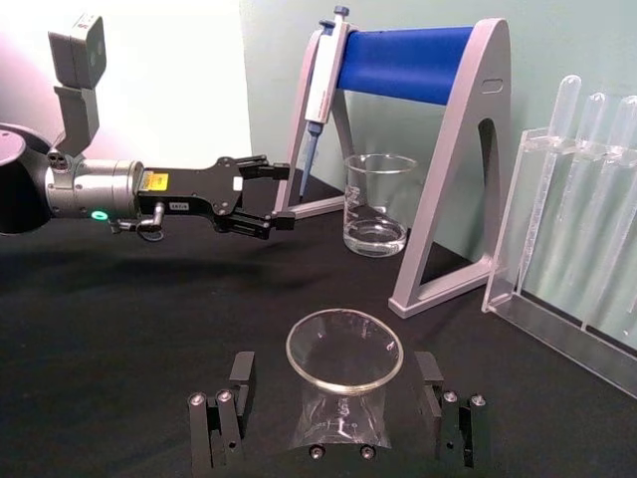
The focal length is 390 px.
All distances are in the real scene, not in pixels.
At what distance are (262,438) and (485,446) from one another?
0.642 feet

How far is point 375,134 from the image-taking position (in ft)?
2.039

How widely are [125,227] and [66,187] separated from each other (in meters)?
0.075

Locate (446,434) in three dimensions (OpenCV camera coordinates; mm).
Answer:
(41, 62, 124)

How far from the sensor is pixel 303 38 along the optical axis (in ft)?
2.422

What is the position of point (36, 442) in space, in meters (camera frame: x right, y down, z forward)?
(-0.197, 0.144, 0.274)

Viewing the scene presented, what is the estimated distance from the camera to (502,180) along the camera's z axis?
0.400 meters

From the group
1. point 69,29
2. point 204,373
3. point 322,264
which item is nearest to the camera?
point 69,29

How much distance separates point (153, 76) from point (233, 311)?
0.771 m

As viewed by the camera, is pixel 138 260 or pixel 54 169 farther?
pixel 138 260

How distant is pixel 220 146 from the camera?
42.56 inches

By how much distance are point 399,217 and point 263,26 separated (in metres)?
0.620

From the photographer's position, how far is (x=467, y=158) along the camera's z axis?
1.554 feet

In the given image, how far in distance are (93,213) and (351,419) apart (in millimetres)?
325

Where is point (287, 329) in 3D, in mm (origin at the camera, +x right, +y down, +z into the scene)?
(-28, 88, 384)

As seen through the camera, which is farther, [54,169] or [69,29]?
[54,169]

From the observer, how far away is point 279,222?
14.65 inches

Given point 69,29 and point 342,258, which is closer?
point 69,29

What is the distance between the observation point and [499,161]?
0.386 m

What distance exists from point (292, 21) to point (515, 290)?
2.100 feet

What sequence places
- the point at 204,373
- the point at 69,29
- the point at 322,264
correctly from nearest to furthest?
the point at 69,29 < the point at 204,373 < the point at 322,264

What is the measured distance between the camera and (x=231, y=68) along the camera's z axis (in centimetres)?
100.2

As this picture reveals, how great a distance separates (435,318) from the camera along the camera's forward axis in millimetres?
399
